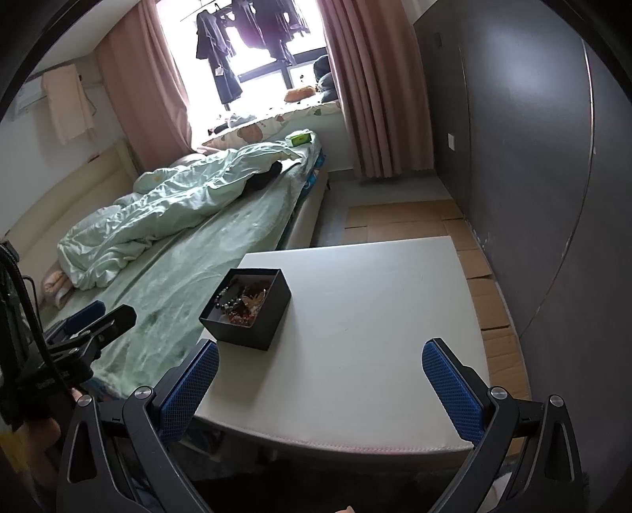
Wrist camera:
Q: does the camera sit more than 10 inches from the spot at x=181, y=220
True or false?
A: true
Q: what is distance of the spot at x=512, y=196 to the camera
(Unit: inches) Roughly is fine.
A: 23
Q: Tell me the distance from the viewpoint to the spot at x=281, y=222. (Unit: inches) Roughly is fine.
A: 31
Q: How far is the spot at x=344, y=376 from where the picture was taken? (Unit: inches) Roughly is fine.
A: 11
